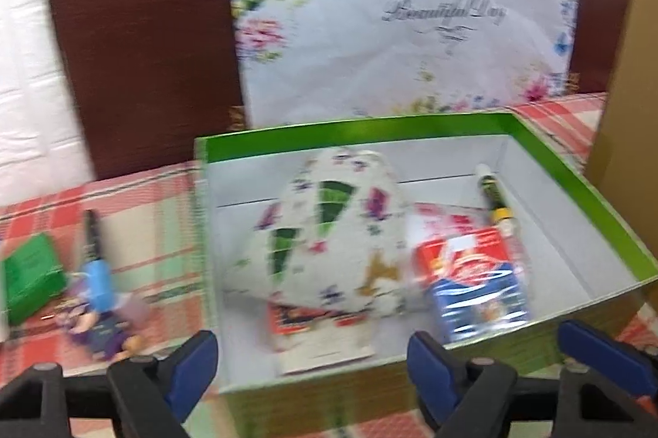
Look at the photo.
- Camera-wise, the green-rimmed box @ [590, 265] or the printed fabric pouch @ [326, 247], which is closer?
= printed fabric pouch
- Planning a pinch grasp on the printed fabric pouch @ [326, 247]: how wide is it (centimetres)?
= 9.1
